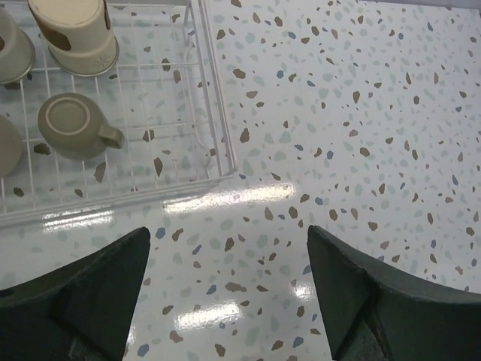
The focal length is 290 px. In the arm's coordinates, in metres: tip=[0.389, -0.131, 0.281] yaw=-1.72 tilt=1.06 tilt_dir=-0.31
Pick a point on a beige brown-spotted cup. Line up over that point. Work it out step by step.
Beige brown-spotted cup: pixel (75, 34)
Going straight down, the gripper lands at: (184, 238)
Offset right in the picture ≈ -0.124 m
Offset up in the picture ≈ 0.194 m
Picture right, in the arm's axes = (cos(yaw), sin(yaw)) = (cos(-1.72), sin(-1.72)) = (-0.149, -0.989)
Picture up, in the arm's axes = (-sin(yaw), cos(yaw)) = (0.989, -0.149)
Move = offset right × picture right + offset up × picture up = -0.124 × (-0.149, -0.989) + 0.194 × (0.989, -0.149) = (0.210, 0.094) m
New position = tip + move = (0.389, -0.131) + (0.210, 0.094) = (0.599, -0.037) m
Distance to move = √(0.210² + 0.094²) = 0.230 m
Lined up to begin with (within 0.02 m)? 0.230 ≥ 0.02, so no
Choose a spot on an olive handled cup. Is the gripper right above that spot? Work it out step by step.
Olive handled cup: pixel (71, 124)
Going straight down, the gripper lands at: (184, 238)
Offset right in the picture ≈ -0.125 m
Offset up in the picture ≈ 0.110 m
Picture right, in the arm's axes = (cos(yaw), sin(yaw)) = (cos(-1.72), sin(-1.72)) = (-0.149, -0.989)
Picture up, in the arm's axes = (-sin(yaw), cos(yaw)) = (0.989, -0.149)
Move = offset right × picture right + offset up × picture up = -0.125 × (-0.149, -0.989) + 0.110 × (0.989, -0.149) = (0.127, 0.107) m
New position = tip + move = (0.389, -0.131) + (0.127, 0.107) = (0.516, -0.024) m
Distance to move = √(0.127² + 0.107²) = 0.166 m
Lined up (within 0.02 m)? 0.166 ≥ 0.02, so no
